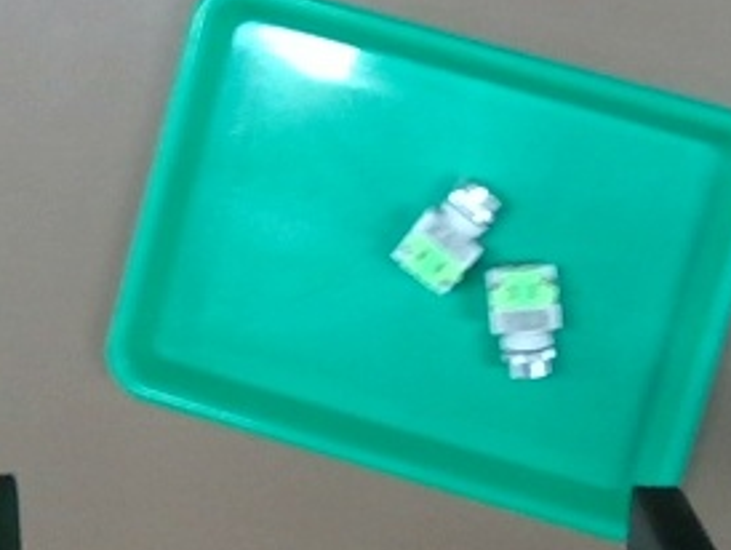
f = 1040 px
* **the green tray located at 324,118 physical width:** 13.3 in
* **the green tray located at 324,118 observed depth:** 24.0 in
